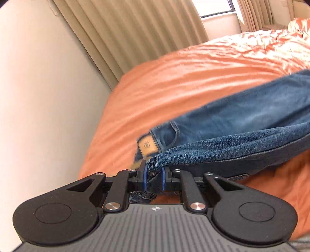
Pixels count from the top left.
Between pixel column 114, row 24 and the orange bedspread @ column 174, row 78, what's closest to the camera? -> The orange bedspread @ column 174, row 78.
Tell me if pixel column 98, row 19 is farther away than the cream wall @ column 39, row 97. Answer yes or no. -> Yes.
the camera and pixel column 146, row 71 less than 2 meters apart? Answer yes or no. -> Yes.
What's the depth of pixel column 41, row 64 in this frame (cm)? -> ~84.3 centimeters.
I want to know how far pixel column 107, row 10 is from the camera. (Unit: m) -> ~1.220 meters.
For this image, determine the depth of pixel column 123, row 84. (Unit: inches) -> ~39.4 inches.
